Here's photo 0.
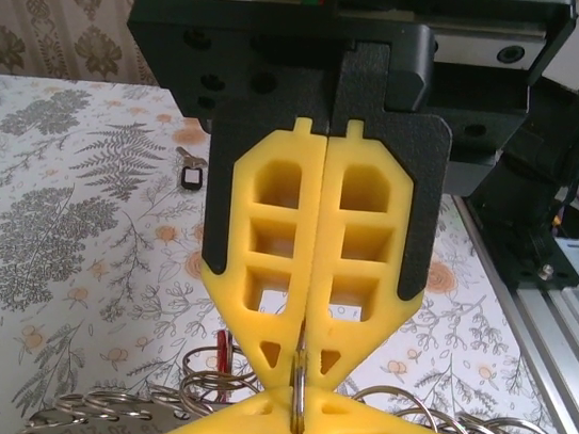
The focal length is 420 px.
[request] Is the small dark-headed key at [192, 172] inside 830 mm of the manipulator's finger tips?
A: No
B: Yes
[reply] B
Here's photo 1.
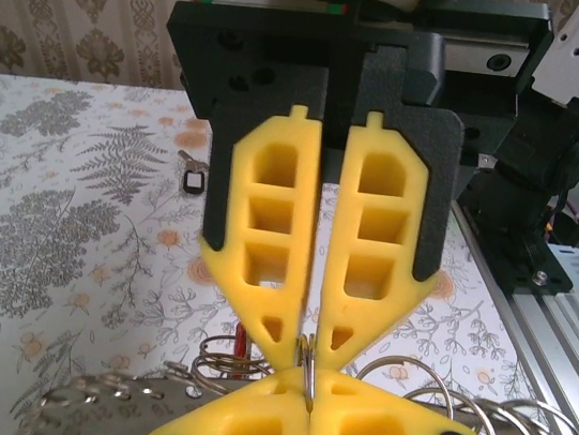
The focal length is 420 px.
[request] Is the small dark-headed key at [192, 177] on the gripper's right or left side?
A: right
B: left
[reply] B
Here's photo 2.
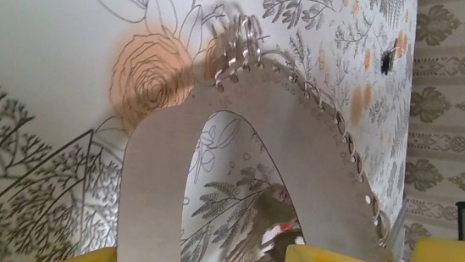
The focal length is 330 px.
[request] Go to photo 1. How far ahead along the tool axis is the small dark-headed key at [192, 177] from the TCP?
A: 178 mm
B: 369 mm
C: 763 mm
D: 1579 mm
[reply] B
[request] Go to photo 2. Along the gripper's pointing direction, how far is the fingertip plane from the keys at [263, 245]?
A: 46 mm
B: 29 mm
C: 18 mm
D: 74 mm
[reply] D
